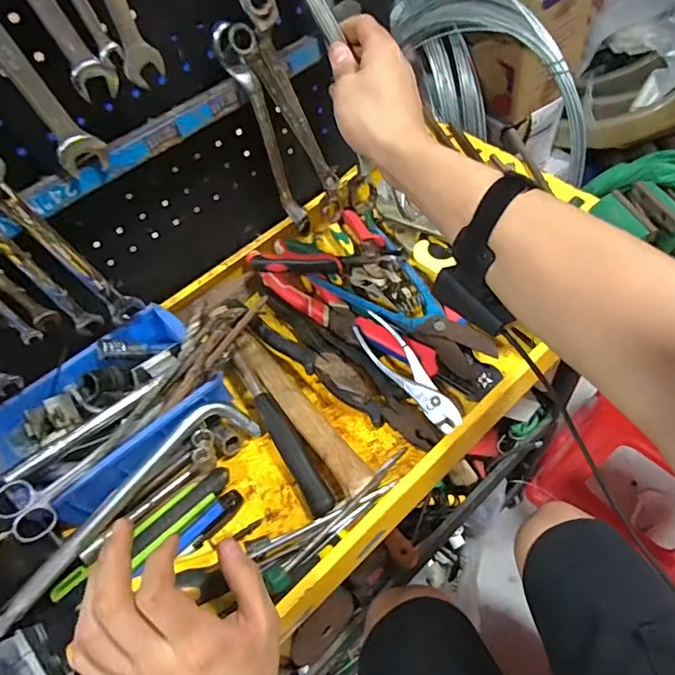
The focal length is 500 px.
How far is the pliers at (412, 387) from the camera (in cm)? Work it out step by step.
Edge pixels: (356, 319), (456, 427)
Physical size parallel to the image plane ≈ 15.1 cm
Apparent size = √((456 − 356)² + (427 − 319)²) = 147 px
Depth = focal length × physical size ÷ apparent size = 500 × 15.1 ÷ 147 = 51.4 cm
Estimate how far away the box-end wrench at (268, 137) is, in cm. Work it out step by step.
Edge pixels: (238, 24), (301, 232)
Physical size parallel to the image plane ≈ 22.5 cm
Apparent size = √((301 − 238)² + (232 − 24)²) = 217 px
Depth = focal length × physical size ÷ apparent size = 500 × 22.5 ÷ 217 = 51.8 cm
